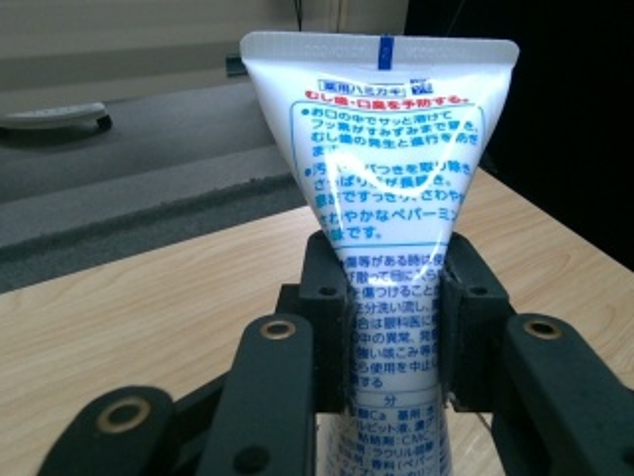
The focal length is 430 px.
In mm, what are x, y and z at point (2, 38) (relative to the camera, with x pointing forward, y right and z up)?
(1017, -719, 457)

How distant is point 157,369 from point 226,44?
1.155m

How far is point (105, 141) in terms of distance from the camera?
5.444 ft

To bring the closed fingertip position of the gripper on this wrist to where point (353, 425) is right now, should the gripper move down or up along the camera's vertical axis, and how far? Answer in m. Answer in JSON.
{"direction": "down", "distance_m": 0.037}

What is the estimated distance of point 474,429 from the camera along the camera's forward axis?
0.271 metres

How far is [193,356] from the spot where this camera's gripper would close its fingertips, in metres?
0.229

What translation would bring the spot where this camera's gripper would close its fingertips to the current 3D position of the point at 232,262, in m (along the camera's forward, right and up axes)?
(0.260, -0.087, -0.019)

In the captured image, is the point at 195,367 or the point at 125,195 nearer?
the point at 195,367

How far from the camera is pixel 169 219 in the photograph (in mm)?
1342

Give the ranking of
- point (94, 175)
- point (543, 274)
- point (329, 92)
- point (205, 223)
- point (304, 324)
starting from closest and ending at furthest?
point (304, 324) < point (329, 92) < point (543, 274) < point (205, 223) < point (94, 175)

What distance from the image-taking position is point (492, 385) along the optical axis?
7.9cm

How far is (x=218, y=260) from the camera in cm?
37.3

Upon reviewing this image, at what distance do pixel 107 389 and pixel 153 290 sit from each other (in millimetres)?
85

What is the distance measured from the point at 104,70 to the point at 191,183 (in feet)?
1.465

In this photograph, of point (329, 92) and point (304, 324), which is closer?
point (304, 324)

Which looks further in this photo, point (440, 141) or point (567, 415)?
point (440, 141)

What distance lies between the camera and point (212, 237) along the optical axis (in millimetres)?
394

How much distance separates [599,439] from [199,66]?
135.2 centimetres

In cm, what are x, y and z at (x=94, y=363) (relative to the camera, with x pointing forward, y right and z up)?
(29.3, -14.8, -8.4)

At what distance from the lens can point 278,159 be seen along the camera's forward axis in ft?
5.417

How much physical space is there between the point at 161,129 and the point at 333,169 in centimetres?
183.0

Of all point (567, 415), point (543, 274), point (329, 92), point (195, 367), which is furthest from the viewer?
point (543, 274)

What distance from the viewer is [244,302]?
34.0 cm

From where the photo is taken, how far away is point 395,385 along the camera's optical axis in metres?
0.086

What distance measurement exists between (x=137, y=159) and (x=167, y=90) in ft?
1.375

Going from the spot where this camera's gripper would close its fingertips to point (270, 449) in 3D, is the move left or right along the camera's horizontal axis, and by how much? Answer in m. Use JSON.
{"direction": "left", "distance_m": 0.021}

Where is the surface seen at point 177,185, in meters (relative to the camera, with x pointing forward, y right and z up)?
(1.478, -0.470, 0.178)
